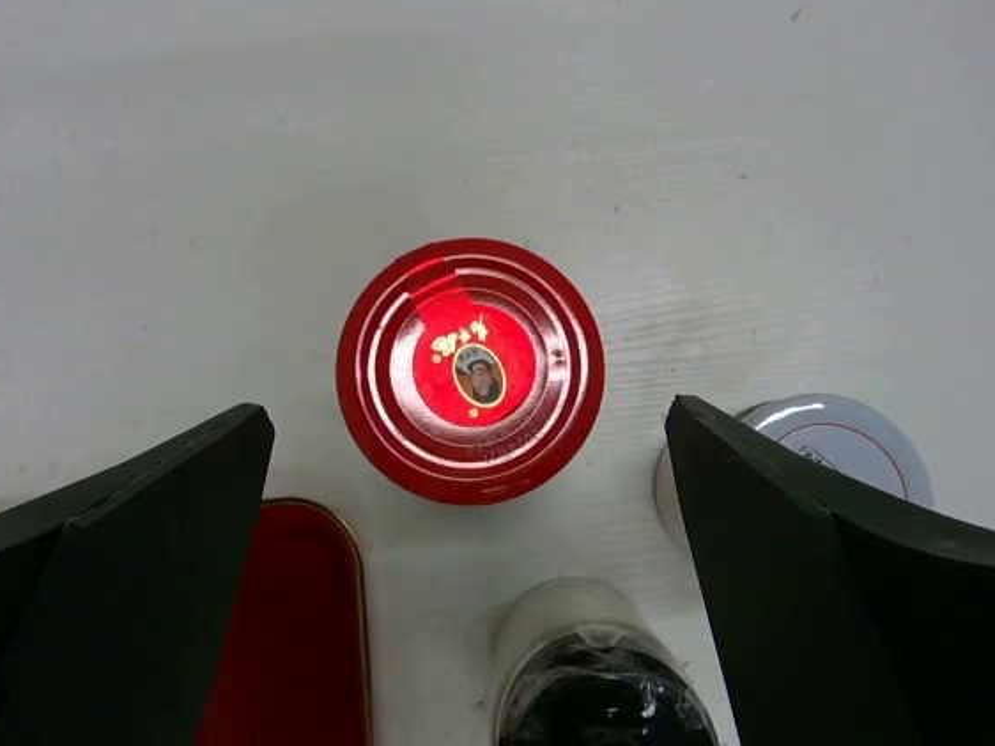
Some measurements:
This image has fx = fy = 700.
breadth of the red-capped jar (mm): 65
